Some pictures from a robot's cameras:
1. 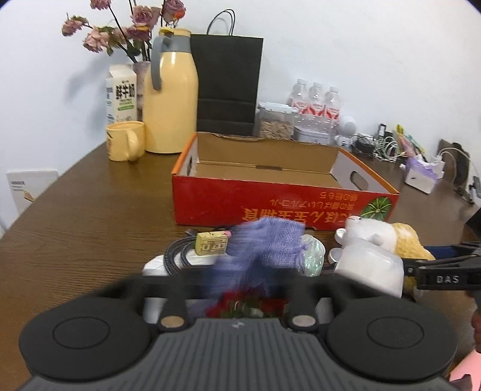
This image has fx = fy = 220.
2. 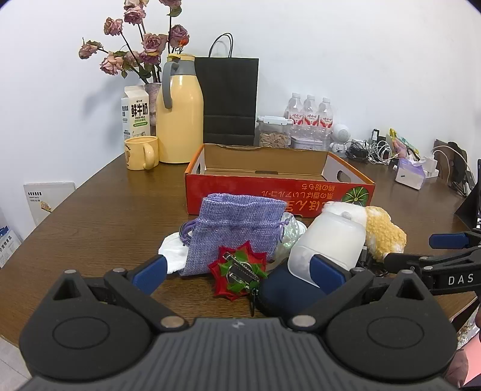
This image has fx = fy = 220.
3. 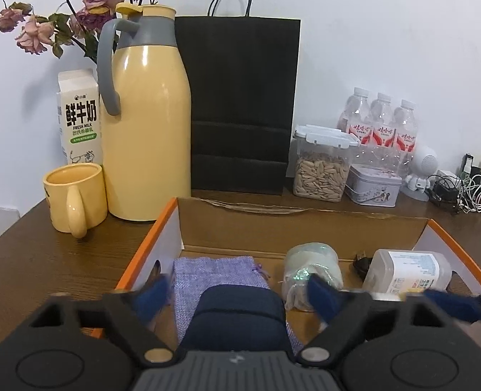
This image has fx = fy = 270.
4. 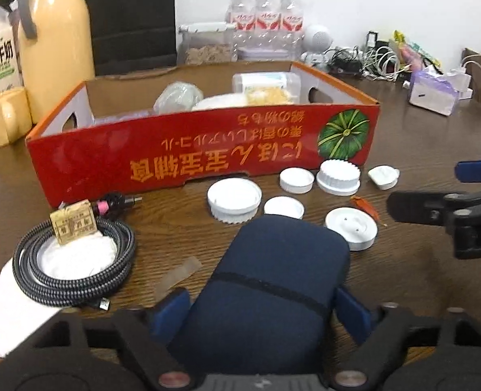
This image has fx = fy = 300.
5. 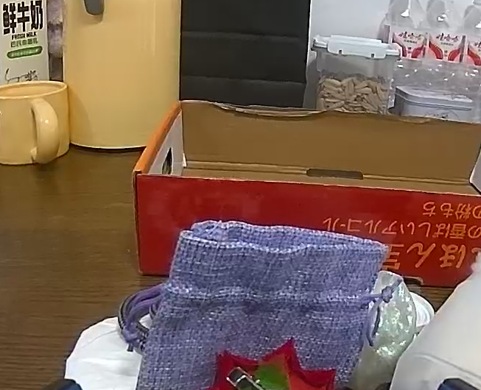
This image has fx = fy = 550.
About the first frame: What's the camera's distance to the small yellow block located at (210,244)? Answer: 21.8 centimeters.
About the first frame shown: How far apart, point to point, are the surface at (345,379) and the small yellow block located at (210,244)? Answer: 19.1 centimeters.
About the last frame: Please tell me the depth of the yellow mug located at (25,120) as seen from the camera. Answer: 54.1 centimeters.
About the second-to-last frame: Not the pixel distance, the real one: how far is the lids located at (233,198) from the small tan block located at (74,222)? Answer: 11.8 centimeters.
